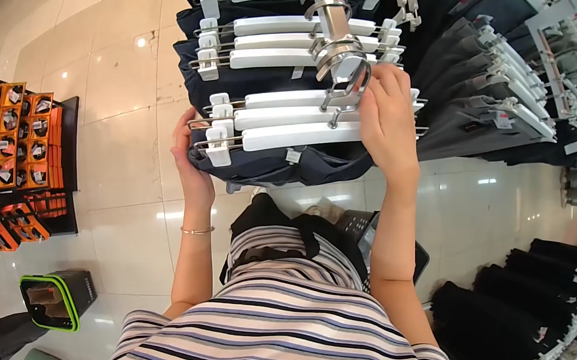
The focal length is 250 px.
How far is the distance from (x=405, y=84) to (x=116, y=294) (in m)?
1.95

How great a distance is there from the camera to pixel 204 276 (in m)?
0.38

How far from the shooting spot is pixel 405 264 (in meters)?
0.32

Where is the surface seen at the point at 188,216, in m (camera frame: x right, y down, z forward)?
(-0.141, 0.052, 0.339)

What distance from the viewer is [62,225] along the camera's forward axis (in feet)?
4.11

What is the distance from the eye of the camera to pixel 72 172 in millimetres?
1358

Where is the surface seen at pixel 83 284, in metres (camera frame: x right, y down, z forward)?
(-1.405, 0.701, 1.213)

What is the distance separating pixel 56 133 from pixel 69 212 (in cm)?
61.6

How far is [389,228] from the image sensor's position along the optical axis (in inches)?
12.53

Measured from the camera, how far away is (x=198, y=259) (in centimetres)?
36.4

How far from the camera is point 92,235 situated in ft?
4.39

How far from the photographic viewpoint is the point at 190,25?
0.31 meters

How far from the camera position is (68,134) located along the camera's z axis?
1373mm

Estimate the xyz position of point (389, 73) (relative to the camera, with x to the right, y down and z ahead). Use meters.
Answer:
(0.118, -0.124, 0.259)

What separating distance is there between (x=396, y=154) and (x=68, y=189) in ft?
6.61
